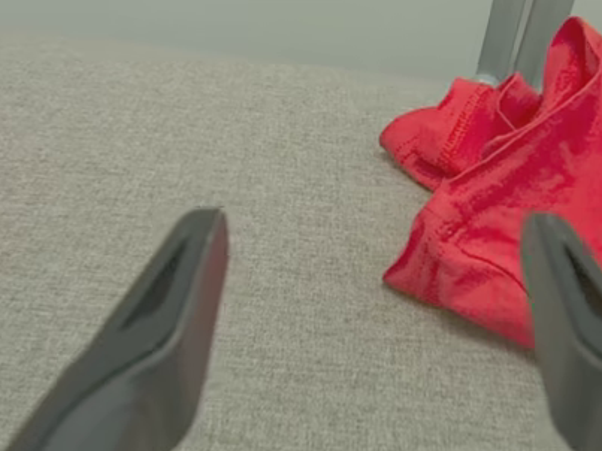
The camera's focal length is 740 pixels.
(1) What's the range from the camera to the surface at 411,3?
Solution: 684 millimeters
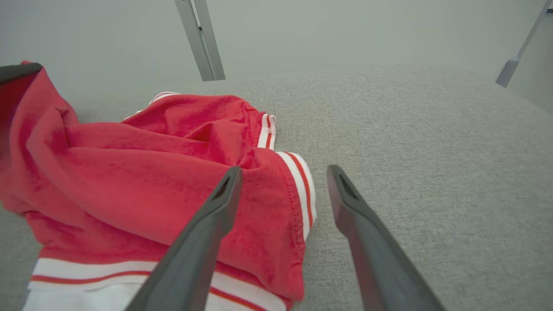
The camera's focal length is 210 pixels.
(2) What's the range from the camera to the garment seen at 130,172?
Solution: 141 millimeters
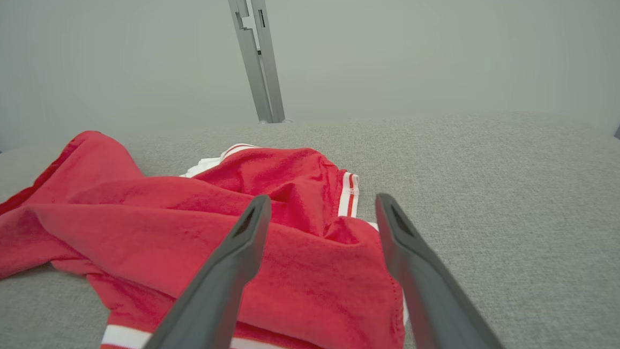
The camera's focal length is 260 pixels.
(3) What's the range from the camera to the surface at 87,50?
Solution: 672 millimeters
